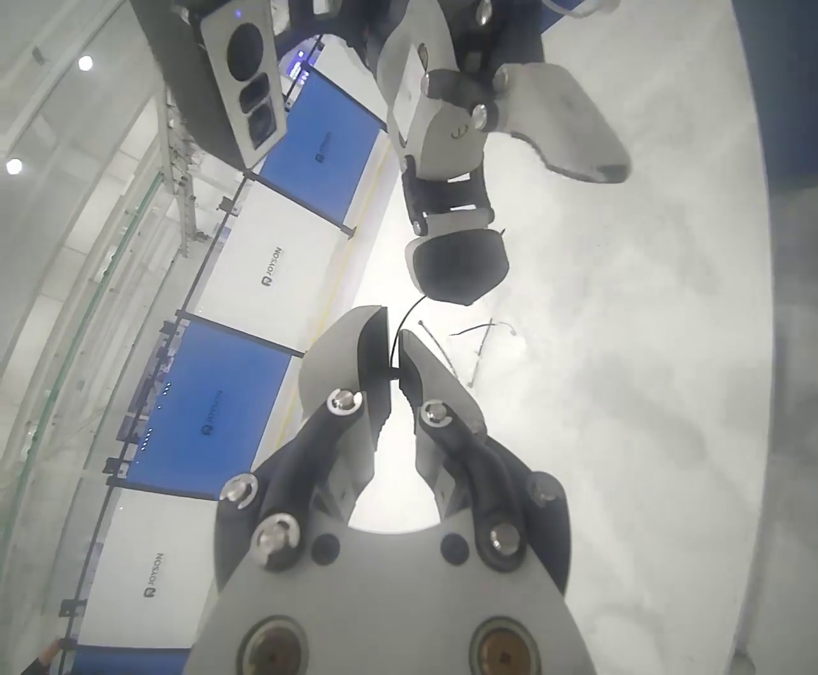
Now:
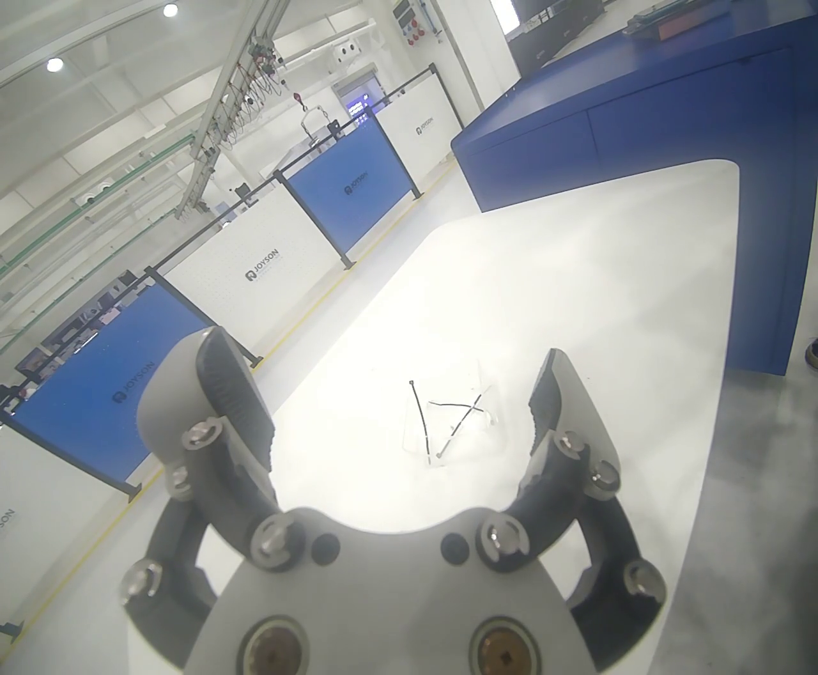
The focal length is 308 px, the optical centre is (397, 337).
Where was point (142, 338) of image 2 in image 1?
[203, 373]
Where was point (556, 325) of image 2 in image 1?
[552, 196]
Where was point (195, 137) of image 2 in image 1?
[164, 173]
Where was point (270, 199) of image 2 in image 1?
[252, 199]
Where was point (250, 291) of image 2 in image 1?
[271, 297]
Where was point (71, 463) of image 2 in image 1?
[193, 496]
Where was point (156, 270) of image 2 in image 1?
[184, 310]
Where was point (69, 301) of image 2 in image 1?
[132, 366]
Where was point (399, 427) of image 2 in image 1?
hidden
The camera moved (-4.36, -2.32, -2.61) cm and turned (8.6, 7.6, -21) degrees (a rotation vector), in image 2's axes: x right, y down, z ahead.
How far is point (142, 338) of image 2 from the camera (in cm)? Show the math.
In image 1: (203, 373)
Lens distortion: too large to triangulate
Depth by eye ≈ 242.5 cm
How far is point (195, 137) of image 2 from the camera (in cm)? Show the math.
In image 1: (164, 173)
Lens distortion: too large to triangulate
Depth by eye ≈ 555.9 cm
